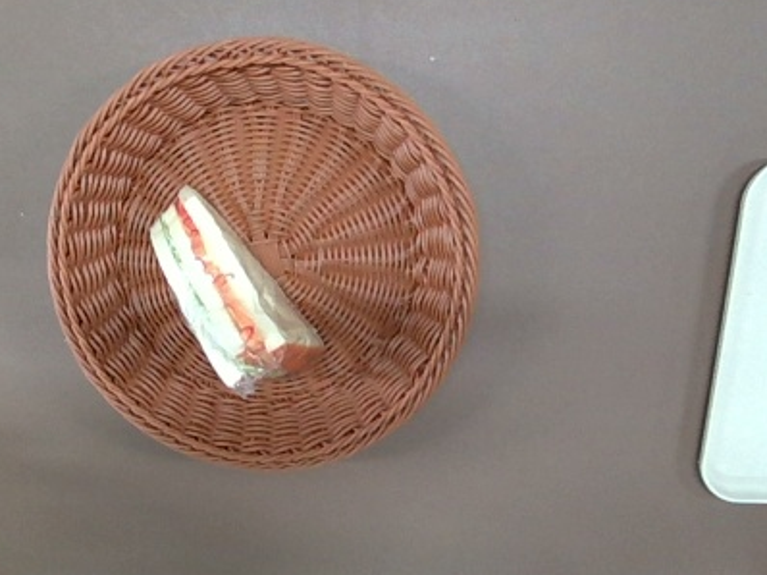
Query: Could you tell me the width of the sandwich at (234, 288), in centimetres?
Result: around 6.1 centimetres
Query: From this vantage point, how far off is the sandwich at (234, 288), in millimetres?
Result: around 463 millimetres
